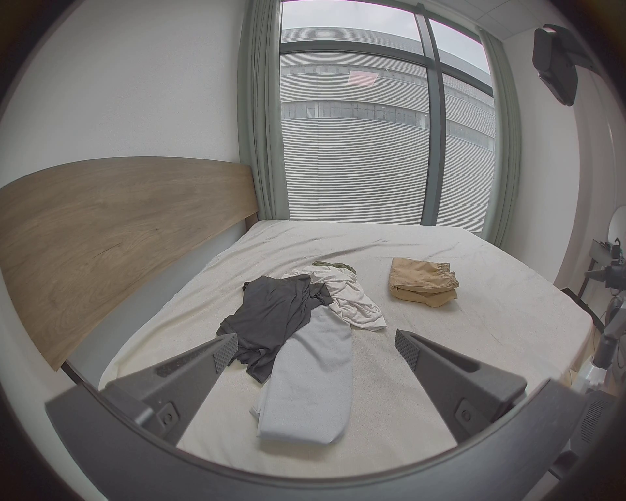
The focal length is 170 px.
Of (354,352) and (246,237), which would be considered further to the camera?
(246,237)

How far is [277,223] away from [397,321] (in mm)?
1090

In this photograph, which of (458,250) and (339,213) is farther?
(339,213)

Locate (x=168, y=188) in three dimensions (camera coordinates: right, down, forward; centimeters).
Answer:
(-53.4, -23.1, 48.5)

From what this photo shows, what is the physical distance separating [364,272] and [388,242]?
0.387m

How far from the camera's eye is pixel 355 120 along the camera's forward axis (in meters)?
1.171

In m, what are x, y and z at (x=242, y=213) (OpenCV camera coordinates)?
(-0.483, -0.257, 1.097)

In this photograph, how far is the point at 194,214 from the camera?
2.097ft

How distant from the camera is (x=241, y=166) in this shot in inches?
42.33

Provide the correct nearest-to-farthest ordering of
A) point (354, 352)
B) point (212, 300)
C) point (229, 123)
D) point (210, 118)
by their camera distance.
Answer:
point (354, 352) → point (212, 300) → point (210, 118) → point (229, 123)

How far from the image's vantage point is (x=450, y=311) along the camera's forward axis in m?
0.424

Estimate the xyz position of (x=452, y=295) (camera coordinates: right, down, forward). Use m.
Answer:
(0.455, 0.145, 0.439)

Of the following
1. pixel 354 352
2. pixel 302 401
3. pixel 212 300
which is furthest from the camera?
pixel 212 300

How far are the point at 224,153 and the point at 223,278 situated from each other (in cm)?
88.2

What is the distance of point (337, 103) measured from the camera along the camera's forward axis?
1.124 metres

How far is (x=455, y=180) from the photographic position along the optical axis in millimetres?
1195

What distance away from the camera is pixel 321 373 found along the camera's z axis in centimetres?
28.6

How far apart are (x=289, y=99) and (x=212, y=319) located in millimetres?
1651

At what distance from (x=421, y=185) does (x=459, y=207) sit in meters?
0.449

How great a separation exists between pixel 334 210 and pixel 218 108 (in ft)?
3.914

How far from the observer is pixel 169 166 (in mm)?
474

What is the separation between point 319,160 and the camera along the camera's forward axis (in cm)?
132.4

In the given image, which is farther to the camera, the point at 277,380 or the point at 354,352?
the point at 354,352
